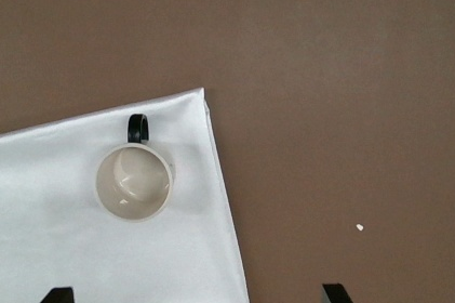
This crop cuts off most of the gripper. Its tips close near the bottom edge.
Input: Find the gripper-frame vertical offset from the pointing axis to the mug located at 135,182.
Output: Down: 4.7 cm.
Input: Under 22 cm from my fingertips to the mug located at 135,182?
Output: No.
